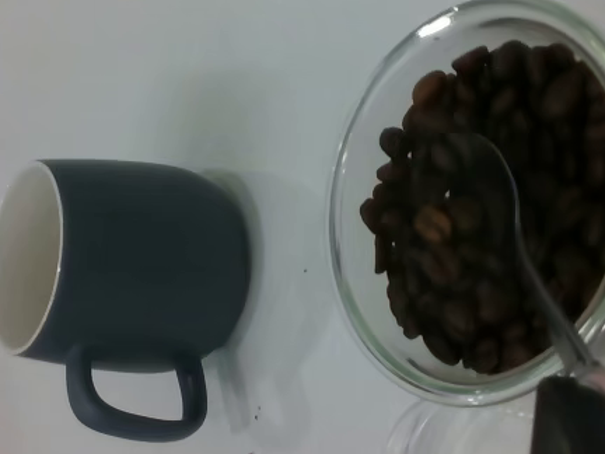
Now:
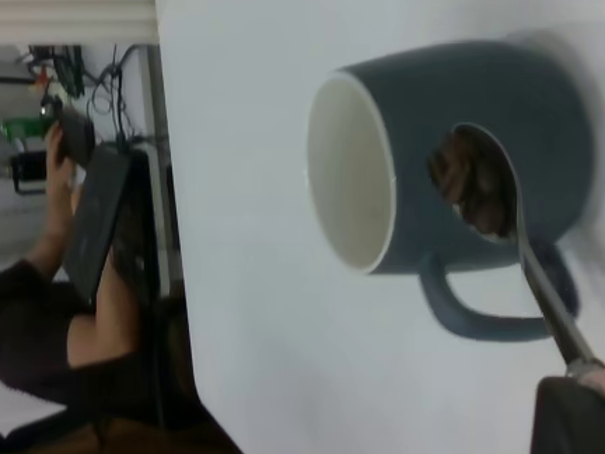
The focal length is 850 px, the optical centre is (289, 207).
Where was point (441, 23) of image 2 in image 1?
[157, 148]
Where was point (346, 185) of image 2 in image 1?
[24, 269]
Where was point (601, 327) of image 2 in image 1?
[225, 439]
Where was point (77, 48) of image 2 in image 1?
out of view
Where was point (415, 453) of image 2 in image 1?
out of view
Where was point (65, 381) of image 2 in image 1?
out of view
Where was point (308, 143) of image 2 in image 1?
out of view
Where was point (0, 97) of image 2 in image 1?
out of view
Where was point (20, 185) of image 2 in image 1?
out of view
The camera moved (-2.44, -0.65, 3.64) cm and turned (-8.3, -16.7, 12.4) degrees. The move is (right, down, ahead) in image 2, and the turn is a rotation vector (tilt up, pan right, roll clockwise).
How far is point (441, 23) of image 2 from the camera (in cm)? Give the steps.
Match in image 1: (157, 148)
Lens distortion: small
Without the rotation = (157, 148) rotated by (8.3, 16.7, -12.4) degrees = (381, 26)
Parallax in x = 381 - 441 = -60 px
Pixels from centre = 381 - 289 = 92 px
Depth = (focal length × move right - pixels from centre × move ahead) / parallax = (850 × (-2.44) - 92 × 3.64) / (-60) = (-2074 - 334.88) / (-60) = -2408.88 / (-60) = 40.1 cm
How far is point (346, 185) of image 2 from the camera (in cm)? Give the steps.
Match in image 1: (24, 269)
Lens distortion: small
Without the rotation = (24, 269) rotated by (8.3, 16.7, -12.4) degrees = (284, 173)
Parallax in x = 284 - 346 = -62 px
Pixels from centre = 284 - 289 = -5 px
Depth = (focal length × move right - pixels from centre × move ahead) / parallax = (850 × (-2.44) - (-5) × 3.64) / (-62) = (-2074 - (-18.2)) / (-62) = -2055.8 / (-62) = 33.2 cm
